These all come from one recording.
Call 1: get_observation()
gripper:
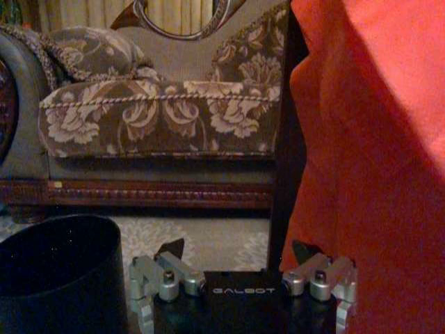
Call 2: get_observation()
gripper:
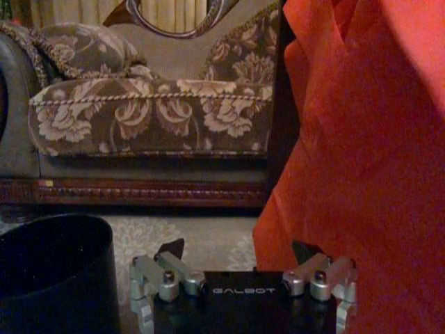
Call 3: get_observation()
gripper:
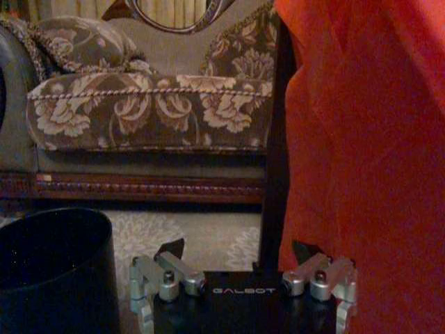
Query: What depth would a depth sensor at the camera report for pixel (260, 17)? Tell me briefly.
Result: Looks like 57.1 inches.
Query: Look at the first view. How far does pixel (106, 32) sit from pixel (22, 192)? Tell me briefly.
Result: It comes to 26.2 inches.
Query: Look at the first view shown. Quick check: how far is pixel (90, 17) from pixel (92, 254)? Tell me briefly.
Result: Roughly 85.1 inches in a straight line.
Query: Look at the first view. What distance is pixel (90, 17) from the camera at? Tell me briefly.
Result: 81.7 inches.
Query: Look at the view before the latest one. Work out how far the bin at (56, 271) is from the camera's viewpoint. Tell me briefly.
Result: Its depth is about 21.0 inches.
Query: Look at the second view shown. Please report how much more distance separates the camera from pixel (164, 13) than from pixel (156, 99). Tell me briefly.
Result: Pixel (164, 13) sits 49.4 inches further back.
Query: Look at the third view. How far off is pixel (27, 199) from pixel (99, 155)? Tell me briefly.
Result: Looks like 14.1 inches.
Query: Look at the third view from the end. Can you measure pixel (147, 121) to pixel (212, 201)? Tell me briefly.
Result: About 14.6 inches.
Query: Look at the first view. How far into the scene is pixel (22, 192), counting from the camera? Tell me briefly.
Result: Pixel (22, 192) sits about 37.2 inches away.
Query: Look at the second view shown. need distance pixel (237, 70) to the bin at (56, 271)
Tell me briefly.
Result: Close to 47.0 inches.
